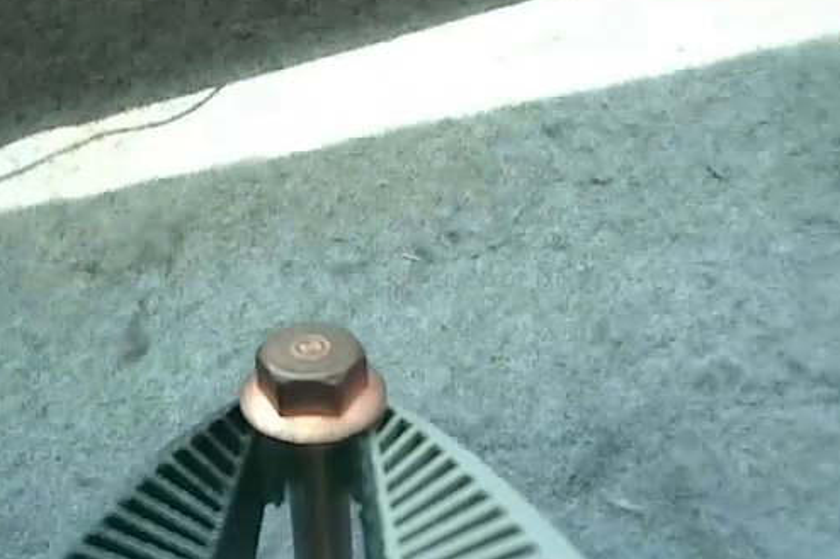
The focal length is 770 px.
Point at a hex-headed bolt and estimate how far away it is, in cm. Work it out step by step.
Pixel: (312, 364)
Edges: (257, 370), (368, 370)
Size in pixels = 368 - 257 = 111 px
Actual size ≈ 1.5 cm
Depth = focal length × actual size / size in pixels = 770 × 1.5 / 111 = 10.4 cm
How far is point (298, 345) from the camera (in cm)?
10.8
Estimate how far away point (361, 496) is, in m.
0.101
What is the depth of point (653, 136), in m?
0.304
